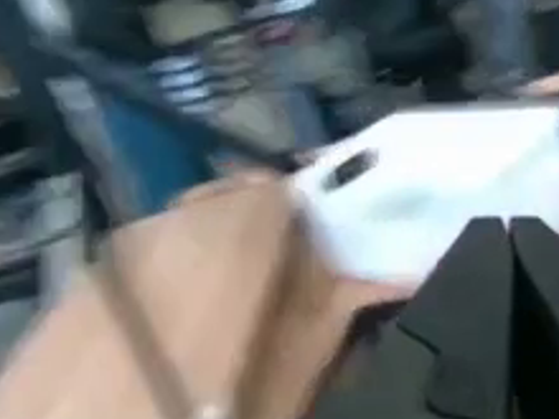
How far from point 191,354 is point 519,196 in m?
0.247

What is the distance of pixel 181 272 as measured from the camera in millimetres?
677

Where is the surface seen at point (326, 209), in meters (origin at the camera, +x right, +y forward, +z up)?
(0.040, 0.659, 0.001)

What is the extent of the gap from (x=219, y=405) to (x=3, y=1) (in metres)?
0.453

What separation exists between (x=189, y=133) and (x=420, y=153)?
240 mm

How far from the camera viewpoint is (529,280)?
0.083m

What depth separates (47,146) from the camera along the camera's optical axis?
0.828 metres

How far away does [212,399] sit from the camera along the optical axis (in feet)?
1.607

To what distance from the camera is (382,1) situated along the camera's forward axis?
683mm

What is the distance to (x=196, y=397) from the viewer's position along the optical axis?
1.642ft

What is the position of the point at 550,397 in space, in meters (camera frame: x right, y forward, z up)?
(0.028, 0.084, -0.020)

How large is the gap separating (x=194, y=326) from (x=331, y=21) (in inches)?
10.42

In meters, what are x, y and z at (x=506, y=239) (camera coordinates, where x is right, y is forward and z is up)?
(0.026, 0.091, -0.004)

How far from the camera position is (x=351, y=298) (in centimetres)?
61.8

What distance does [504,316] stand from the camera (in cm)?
7.3

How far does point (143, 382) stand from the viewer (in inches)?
21.28
